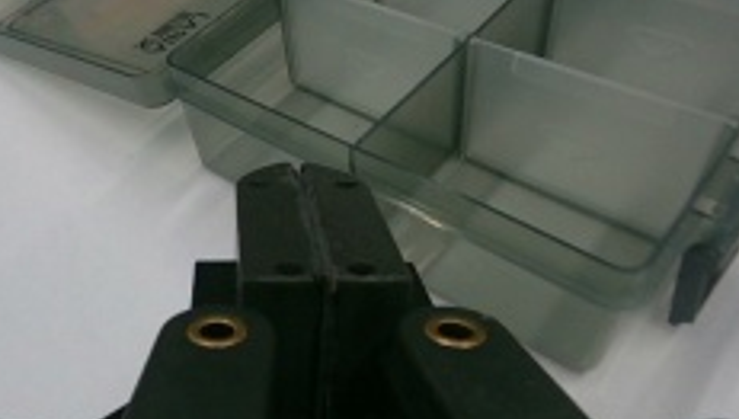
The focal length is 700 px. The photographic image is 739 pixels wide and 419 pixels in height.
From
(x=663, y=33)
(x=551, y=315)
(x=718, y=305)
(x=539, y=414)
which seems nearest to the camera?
(x=539, y=414)

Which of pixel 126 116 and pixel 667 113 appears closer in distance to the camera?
pixel 667 113

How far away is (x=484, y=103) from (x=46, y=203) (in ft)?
0.445

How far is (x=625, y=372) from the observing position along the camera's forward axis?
0.167 meters

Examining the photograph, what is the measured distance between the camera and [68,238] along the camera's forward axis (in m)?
0.199

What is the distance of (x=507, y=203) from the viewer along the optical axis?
200 mm

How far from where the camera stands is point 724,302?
18.0 centimetres

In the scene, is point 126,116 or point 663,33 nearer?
point 663,33

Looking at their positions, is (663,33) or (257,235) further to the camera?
(663,33)

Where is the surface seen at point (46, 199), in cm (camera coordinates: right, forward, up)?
(-10.3, 21.0, 0.3)

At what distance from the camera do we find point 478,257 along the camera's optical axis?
0.158 meters

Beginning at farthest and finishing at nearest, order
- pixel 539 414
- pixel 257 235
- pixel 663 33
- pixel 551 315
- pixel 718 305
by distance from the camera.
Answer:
1. pixel 663 33
2. pixel 718 305
3. pixel 551 315
4. pixel 257 235
5. pixel 539 414

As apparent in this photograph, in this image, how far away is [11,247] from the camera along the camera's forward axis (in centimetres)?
19.7

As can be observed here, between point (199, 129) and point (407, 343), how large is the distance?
139 mm

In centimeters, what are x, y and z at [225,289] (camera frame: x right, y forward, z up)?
(-2.0, 9.4, -1.1)

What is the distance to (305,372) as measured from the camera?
8.6cm

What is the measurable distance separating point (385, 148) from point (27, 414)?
0.363ft

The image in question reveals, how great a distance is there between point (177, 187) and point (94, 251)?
33 mm

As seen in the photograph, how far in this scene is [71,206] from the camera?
0.208 meters

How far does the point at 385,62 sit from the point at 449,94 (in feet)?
0.090

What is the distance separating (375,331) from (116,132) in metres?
0.174

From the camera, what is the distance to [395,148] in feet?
0.582

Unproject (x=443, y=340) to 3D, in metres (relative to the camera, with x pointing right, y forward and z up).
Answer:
(0.008, 0.078, -0.015)
